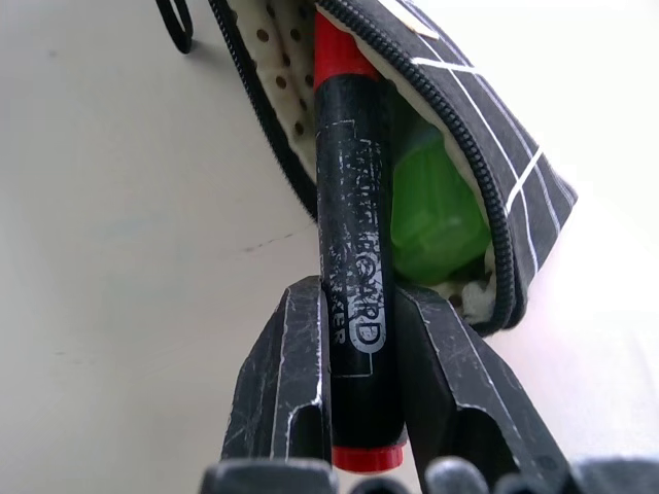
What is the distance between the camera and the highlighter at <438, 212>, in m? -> 0.105 m.
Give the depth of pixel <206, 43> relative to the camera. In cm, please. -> 16.8 cm.
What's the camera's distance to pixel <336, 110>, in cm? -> 9.8 cm.
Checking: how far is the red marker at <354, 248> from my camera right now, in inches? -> 3.6 in.
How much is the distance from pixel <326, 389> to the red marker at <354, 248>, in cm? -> 3.7 cm.
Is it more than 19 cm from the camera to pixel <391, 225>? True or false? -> False.
